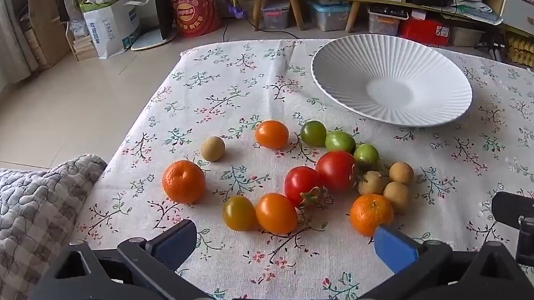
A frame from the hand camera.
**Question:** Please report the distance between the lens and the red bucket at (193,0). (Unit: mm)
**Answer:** 1130 millimetres

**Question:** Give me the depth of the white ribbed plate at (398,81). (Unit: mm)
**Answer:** 358 millimetres

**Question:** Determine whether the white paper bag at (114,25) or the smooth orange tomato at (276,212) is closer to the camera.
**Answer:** the smooth orange tomato

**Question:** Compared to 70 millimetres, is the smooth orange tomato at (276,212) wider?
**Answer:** no

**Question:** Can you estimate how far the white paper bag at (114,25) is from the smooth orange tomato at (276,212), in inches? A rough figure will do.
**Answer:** 59 inches

